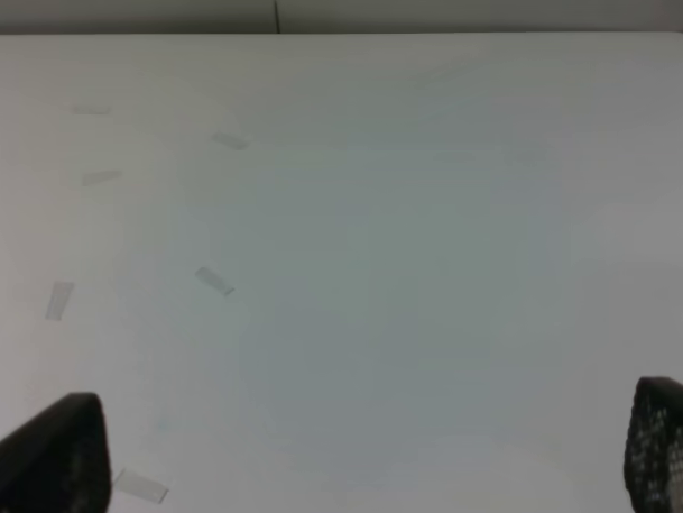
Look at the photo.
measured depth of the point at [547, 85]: 607 millimeters
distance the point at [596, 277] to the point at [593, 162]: 118 millimeters
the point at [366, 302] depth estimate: 460 millimeters
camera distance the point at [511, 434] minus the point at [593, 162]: -146 millimeters
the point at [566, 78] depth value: 614 millimeters
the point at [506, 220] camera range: 506 millimeters
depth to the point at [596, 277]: 471 millimeters
